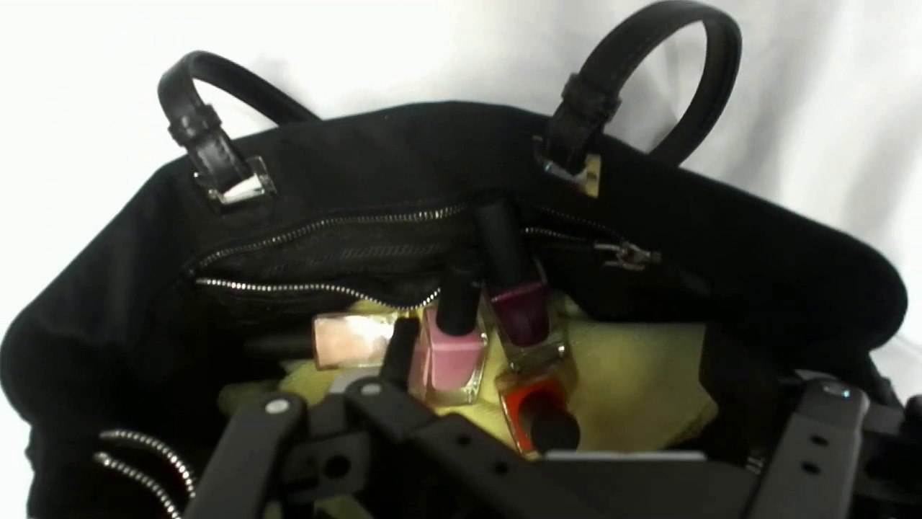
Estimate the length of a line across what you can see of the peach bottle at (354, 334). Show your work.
True span ≈ 2.6 cm
Opposite edges: (354, 314), (356, 368)
Apparent span = √((356 - 354)² + (368 - 314)²) = 54 px
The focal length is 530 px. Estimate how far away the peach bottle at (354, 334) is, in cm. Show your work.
Depth = focal length · true span / apparent span = 530 · 2.6 / 54 = 25.5 cm
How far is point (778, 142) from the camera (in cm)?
23.8
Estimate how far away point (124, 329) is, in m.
0.191
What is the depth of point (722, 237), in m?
0.162
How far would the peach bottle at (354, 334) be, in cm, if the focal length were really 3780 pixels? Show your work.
Depth = focal length · true span / apparent span = 3780 · 2.6 / 54 = 182.0 cm
